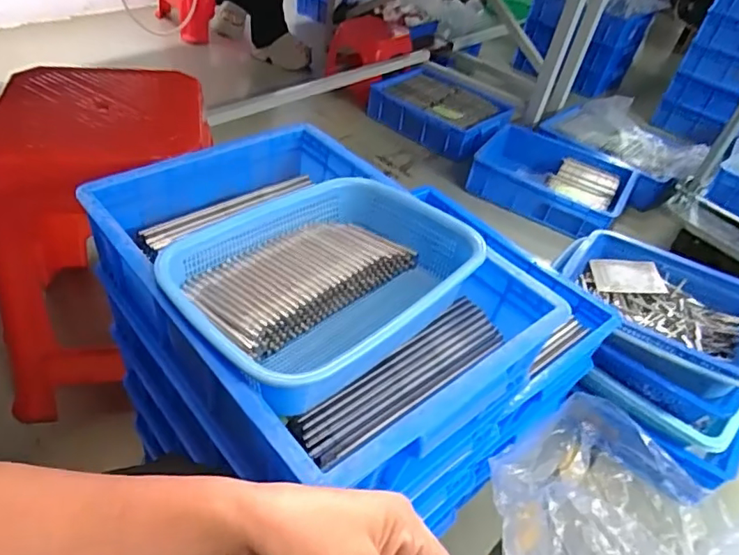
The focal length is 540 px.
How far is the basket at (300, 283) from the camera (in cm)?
53.1
